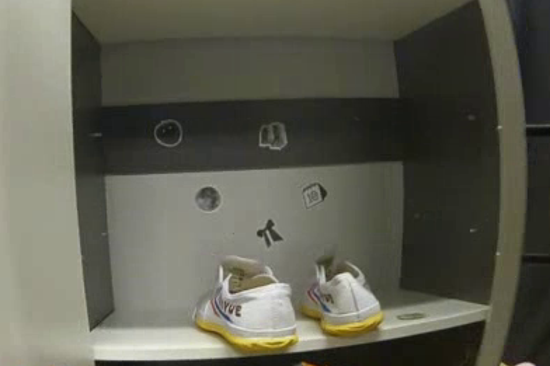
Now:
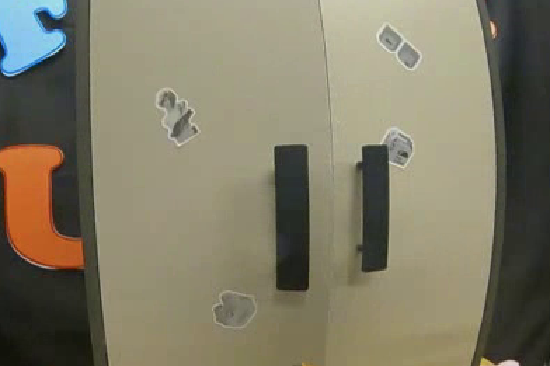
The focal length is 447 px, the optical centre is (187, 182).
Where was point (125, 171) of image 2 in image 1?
moved
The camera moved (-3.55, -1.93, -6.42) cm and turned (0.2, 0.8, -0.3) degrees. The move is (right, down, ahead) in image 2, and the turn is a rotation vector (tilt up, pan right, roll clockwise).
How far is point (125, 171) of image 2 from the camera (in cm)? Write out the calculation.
In image 1: it moved, so can't triangulate
Depth by eye ≈ 42.3 cm
